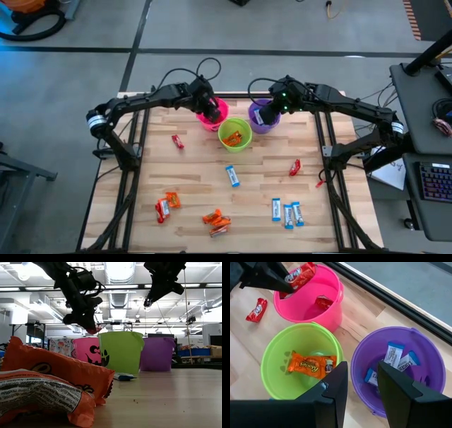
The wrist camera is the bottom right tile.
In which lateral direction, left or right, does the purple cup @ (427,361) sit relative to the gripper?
Right, no doubt.
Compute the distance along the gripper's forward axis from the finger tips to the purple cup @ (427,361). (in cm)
Roughly 15.1 cm ahead of the tips.
